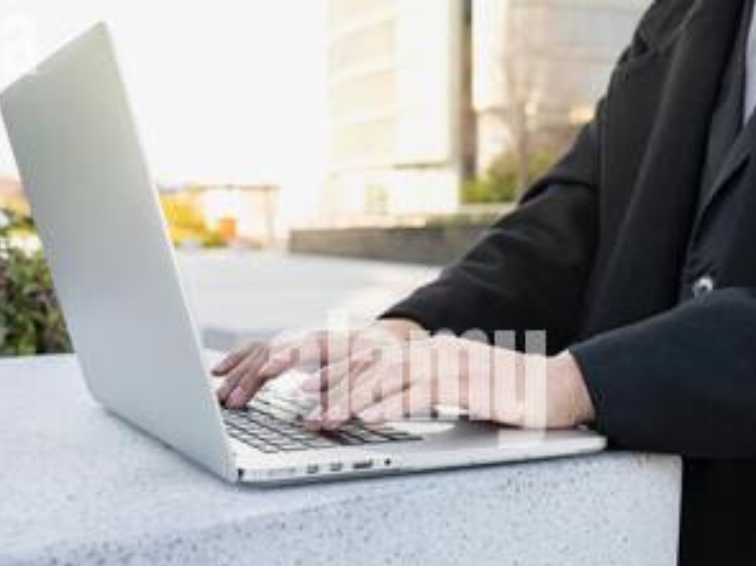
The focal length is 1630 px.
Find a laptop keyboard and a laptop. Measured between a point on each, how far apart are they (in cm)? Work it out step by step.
Laptop keyboard: pixel (293, 434), depth ≈ 96.2 cm
Laptop: pixel (160, 318), depth ≈ 87.1 cm
Difference in the image plane ≈ 9.1 cm
Depth difference = 96.2 - 87.1 = 9.1 cm
Straight-line distance = √(difference in the image plane² + depth difference²) = √(9.1² + 9.1²) = 12.9 cm
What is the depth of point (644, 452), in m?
0.955
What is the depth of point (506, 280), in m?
1.240
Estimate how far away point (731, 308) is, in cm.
91.9
